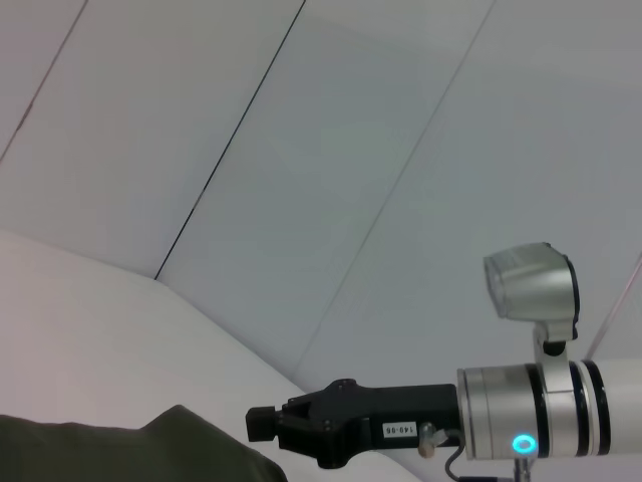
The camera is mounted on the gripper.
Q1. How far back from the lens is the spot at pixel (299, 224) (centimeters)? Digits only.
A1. 111.3

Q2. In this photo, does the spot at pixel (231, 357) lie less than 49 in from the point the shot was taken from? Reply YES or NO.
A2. YES

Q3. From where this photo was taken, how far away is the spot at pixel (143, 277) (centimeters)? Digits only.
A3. 119.7

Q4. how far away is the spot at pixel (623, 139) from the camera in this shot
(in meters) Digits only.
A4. 0.861

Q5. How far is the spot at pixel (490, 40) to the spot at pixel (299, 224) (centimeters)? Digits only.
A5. 44.7

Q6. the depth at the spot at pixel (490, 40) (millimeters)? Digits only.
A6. 1019

